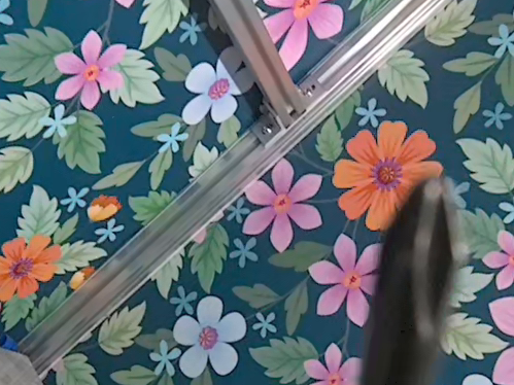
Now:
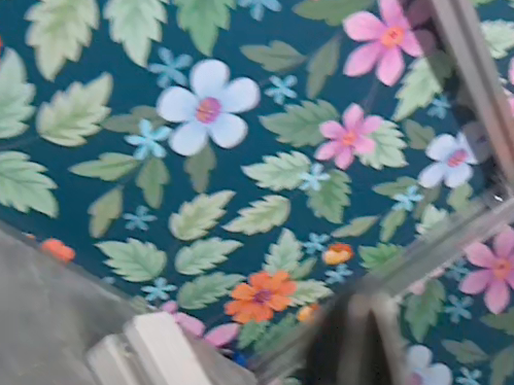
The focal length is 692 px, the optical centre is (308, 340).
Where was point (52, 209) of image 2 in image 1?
out of view
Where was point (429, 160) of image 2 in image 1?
[189, 93]
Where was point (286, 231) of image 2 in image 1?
[36, 188]
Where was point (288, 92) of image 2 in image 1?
[4, 18]
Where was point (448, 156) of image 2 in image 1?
[209, 88]
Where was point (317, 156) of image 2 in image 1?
[57, 96]
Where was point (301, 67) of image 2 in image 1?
out of view
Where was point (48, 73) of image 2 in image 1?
out of view
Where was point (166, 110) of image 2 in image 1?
out of view
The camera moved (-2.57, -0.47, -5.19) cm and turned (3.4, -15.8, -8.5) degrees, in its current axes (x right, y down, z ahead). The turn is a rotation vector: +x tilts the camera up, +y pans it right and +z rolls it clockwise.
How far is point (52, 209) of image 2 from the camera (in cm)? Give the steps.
In image 1: out of view, so can't triangulate
Estimated depth ≈ 60.8 cm
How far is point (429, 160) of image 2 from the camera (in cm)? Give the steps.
In image 1: (189, 93)
Lens distortion: small, but non-square pixels can throw off triangulation
Estimated depth ≈ 74.4 cm
